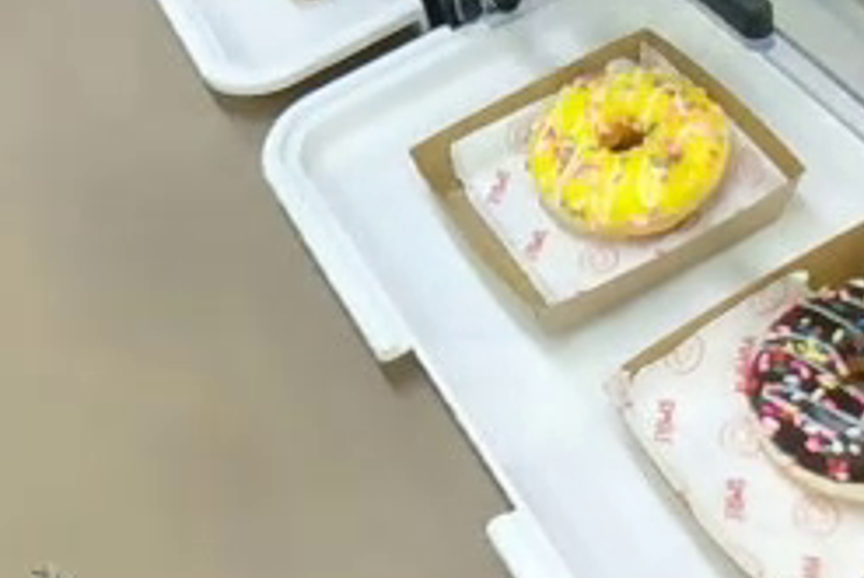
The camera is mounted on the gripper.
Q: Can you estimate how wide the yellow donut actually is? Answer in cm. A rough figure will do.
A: Maybe 9 centimeters.
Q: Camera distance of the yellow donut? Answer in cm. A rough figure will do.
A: It's 58 centimeters away.
